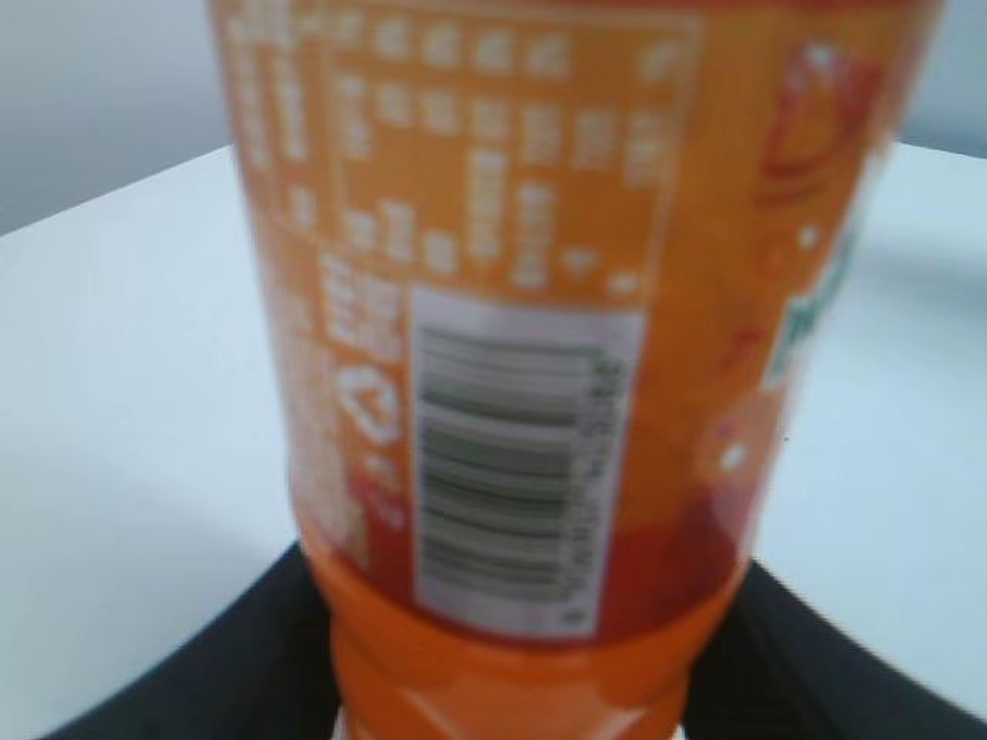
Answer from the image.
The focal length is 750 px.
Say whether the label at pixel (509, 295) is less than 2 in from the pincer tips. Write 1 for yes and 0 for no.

0

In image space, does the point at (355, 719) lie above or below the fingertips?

below

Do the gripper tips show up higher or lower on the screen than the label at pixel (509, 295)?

lower

